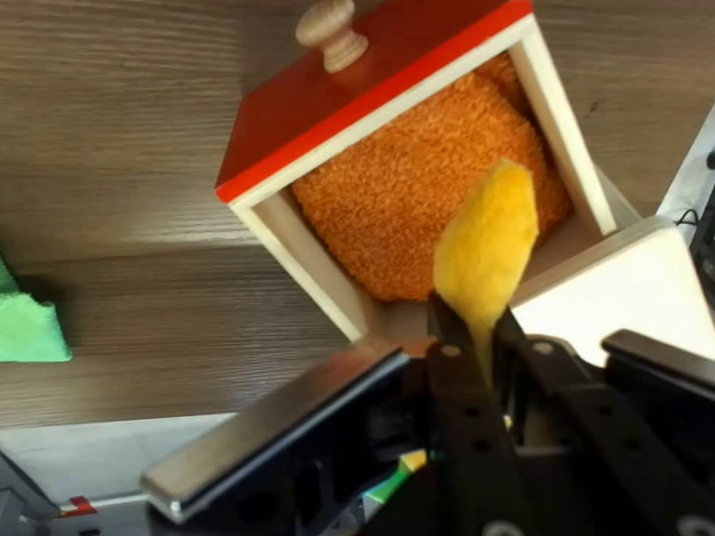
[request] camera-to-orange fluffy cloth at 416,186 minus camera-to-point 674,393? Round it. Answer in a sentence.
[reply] Along the depth axis, the orange fluffy cloth at 416,186 lies beyond point 674,393 by 4 inches.
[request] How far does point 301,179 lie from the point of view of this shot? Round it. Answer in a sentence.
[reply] Measured from the camera, point 301,179 is 8 inches away.
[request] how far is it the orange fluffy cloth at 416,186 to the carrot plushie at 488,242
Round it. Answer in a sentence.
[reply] The direct distance between the orange fluffy cloth at 416,186 and the carrot plushie at 488,242 works out to 3 inches.
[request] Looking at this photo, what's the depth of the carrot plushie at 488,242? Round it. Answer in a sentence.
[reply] Along the camera's viewing axis, the carrot plushie at 488,242 is 6 inches out.
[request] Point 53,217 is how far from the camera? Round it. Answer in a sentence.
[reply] The z-distance from the camera to point 53,217 is 11 inches.
